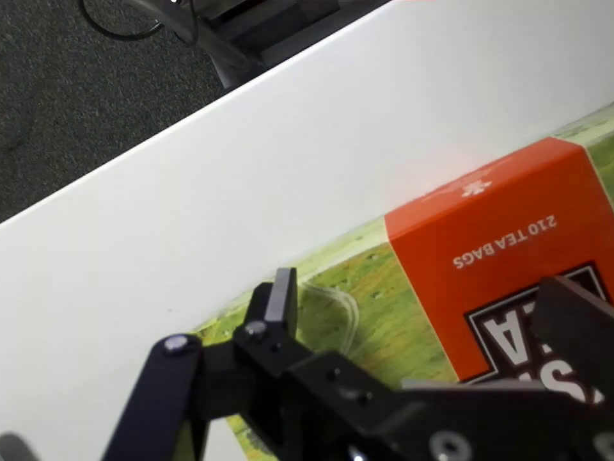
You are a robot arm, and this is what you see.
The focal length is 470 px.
<question>How far back from the lens is the point at (x=304, y=375)? Tell me briefly.</question>
<answer>9.4 cm from the camera.</answer>
<question>Checking: how far is the point at (x=32, y=237) from the point at (x=455, y=91)? Tell me briefly.</question>
<answer>Around 30.2 cm.</answer>
<question>What depth does the camera see the point at (x=455, y=91) at? Tell me briefly.</question>
<answer>The depth is 27.1 cm.</answer>
